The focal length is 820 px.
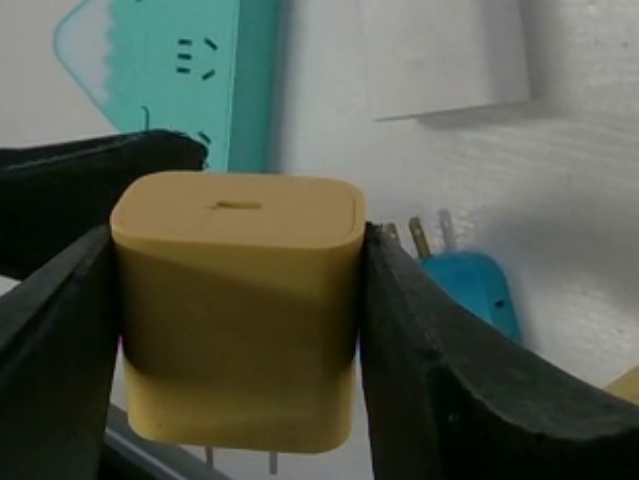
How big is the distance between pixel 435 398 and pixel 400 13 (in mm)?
224

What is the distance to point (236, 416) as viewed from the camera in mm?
146

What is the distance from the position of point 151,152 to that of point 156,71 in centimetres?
20.1

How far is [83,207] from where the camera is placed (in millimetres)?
191

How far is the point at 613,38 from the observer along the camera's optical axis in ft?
0.87

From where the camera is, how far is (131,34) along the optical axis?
0.37 metres

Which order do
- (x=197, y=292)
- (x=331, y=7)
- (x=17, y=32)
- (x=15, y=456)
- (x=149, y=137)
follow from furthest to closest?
(x=17, y=32), (x=331, y=7), (x=149, y=137), (x=197, y=292), (x=15, y=456)

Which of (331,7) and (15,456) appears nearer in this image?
(15,456)

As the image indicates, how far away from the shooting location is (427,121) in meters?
0.32

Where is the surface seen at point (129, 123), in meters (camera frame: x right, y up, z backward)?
(-0.091, 0.056, -0.381)

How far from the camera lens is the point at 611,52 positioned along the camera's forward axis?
0.877ft

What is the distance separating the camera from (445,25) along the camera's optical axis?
0.891ft

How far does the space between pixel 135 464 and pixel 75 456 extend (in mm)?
394

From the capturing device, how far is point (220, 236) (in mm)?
132

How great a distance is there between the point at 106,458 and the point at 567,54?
0.36 m

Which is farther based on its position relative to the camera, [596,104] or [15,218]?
[596,104]

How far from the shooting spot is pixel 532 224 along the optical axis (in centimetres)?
29.6

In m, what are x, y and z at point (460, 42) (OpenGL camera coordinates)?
(0.047, 0.066, -0.269)

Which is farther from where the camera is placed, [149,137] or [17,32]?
[17,32]

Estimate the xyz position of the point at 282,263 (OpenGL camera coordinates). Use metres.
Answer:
(-0.006, -0.004, -0.131)

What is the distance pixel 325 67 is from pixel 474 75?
9.6 cm

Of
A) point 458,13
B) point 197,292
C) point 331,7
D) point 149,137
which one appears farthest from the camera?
point 331,7

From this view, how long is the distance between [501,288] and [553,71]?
80 millimetres
